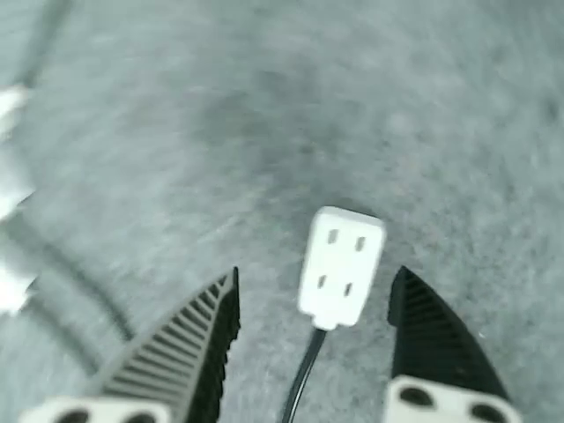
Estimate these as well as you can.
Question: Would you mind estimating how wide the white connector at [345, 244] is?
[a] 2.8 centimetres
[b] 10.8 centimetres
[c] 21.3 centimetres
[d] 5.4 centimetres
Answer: [a]

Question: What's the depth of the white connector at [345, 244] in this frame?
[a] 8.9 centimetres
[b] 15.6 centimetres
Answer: [b]

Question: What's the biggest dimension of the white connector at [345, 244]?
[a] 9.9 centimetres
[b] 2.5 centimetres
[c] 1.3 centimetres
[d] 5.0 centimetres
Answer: [d]

